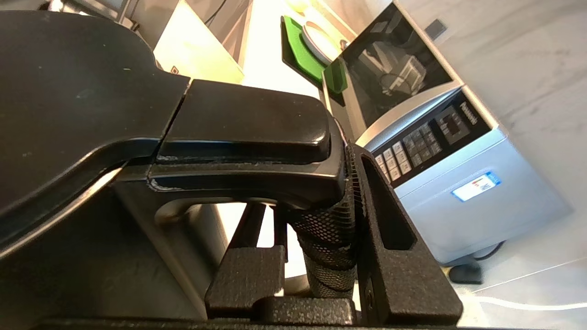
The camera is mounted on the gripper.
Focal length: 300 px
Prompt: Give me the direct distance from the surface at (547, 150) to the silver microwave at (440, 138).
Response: That's roughly 0.427 m.

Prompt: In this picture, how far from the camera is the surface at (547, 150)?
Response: Close to 0.663 m.

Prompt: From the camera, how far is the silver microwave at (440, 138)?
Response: Approximately 0.437 m.

